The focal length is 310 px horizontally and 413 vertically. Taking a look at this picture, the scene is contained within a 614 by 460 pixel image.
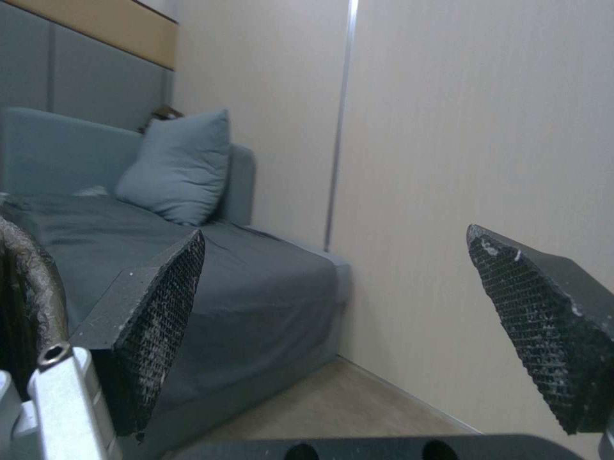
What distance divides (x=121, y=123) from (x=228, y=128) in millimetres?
811

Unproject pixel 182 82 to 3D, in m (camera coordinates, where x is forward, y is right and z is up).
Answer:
(1.748, -0.711, 0.625)

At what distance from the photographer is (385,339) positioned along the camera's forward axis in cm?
106.5

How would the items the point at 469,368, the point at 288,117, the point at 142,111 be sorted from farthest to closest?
1. the point at 142,111
2. the point at 288,117
3. the point at 469,368

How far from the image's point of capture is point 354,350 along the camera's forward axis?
114.6 centimetres

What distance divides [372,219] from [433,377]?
0.424 metres

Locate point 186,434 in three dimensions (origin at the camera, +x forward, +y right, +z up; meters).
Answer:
(0.711, -0.281, -0.354)

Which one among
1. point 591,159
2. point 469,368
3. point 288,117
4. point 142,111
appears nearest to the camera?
point 591,159

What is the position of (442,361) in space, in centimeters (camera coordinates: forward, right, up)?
(94.5, 41.2, -30.4)

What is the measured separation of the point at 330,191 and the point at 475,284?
0.534 meters

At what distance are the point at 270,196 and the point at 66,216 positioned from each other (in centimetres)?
71.8

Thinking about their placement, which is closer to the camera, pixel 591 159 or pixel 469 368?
pixel 591 159

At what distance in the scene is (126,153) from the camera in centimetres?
158.4

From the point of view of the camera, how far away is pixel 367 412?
0.899 metres

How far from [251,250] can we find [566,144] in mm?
857

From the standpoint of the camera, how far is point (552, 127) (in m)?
0.732

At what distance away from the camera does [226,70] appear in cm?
148.9

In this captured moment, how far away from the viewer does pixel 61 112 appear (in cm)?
154.8

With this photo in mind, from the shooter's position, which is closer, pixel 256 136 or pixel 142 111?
pixel 256 136

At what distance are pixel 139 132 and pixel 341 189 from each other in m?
1.269

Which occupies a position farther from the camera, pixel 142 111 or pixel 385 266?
pixel 142 111

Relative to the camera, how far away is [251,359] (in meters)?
0.790

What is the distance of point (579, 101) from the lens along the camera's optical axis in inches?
27.49
